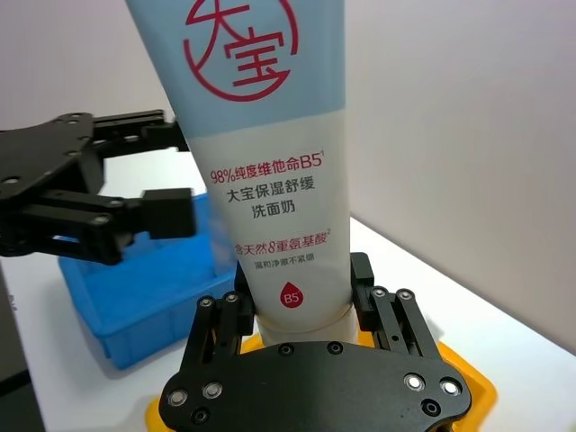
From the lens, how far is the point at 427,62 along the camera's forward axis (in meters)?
0.442

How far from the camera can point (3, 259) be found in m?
0.480

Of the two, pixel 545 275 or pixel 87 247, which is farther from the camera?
pixel 545 275

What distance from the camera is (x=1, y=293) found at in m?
0.963

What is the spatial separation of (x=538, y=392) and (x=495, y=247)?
0.172 metres

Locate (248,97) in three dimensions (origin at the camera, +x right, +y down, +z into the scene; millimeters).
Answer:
(-11, -32, 97)

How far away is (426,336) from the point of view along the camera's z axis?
13.5 cm

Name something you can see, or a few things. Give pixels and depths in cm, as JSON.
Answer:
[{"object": "tube", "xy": [263, 135], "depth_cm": 10.5}]

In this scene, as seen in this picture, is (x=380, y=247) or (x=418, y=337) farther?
(x=380, y=247)

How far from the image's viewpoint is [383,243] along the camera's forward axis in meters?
0.571

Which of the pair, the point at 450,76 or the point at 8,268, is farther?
the point at 8,268

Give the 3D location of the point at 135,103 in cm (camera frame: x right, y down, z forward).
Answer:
(-35.3, -25.6, 80.6)

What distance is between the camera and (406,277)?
1.668ft

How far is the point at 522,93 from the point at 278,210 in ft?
1.253

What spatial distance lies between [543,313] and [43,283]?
2.103 feet

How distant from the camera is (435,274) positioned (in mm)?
514

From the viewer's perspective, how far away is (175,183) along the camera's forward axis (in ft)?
2.237

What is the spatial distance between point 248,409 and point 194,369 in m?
0.025
